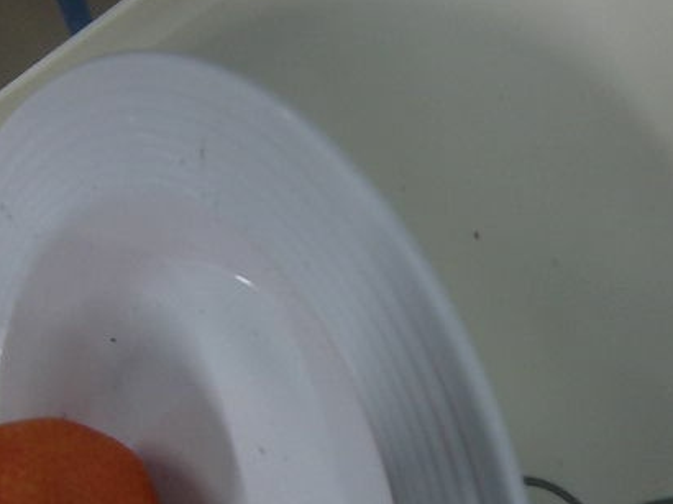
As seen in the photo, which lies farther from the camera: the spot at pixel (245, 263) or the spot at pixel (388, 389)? spot at pixel (245, 263)
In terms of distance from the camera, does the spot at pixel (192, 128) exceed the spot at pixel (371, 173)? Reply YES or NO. NO
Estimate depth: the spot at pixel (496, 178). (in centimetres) 17.5
